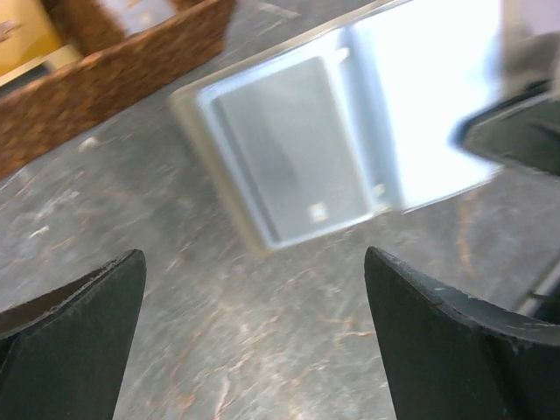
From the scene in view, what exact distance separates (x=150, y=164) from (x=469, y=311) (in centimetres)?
25.1

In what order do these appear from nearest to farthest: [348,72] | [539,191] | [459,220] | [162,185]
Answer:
[348,72] → [162,185] → [459,220] → [539,191]

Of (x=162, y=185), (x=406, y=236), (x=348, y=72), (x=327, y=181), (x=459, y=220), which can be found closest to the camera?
(x=348, y=72)

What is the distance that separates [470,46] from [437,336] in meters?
0.131

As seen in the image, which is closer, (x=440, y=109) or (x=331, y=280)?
(x=440, y=109)

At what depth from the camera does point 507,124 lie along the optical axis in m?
0.182

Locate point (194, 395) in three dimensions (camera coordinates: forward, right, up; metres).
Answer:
(0.259, -0.060, -0.129)

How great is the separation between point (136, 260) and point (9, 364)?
70 millimetres

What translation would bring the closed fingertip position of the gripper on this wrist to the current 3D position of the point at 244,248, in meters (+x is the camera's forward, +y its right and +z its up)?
(0.150, -0.018, -0.012)

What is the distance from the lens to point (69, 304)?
9.0cm

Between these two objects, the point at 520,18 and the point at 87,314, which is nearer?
the point at 87,314

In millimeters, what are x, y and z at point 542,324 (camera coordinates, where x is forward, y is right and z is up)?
(83, 56, -24)

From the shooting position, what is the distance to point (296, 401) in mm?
285

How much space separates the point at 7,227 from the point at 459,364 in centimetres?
27.1

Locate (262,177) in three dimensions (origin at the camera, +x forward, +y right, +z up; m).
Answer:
(0.179, -0.009, 0.015)

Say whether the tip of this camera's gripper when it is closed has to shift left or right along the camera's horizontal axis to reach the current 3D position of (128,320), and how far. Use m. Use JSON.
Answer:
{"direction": "left", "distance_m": 0.042}

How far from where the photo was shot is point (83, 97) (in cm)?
23.3

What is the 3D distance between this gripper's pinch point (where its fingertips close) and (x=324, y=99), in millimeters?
74

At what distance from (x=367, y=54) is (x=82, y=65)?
0.515 ft

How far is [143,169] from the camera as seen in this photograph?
0.929 feet

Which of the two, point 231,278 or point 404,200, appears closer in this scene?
point 404,200

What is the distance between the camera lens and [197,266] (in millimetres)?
281

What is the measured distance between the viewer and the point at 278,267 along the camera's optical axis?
30.6 cm

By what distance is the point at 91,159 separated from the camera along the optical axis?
27.0 centimetres

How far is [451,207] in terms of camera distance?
0.394m

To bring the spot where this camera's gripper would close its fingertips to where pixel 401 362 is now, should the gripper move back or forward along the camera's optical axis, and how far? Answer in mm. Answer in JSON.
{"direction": "back", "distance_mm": 37}

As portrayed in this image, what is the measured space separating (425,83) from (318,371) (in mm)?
225
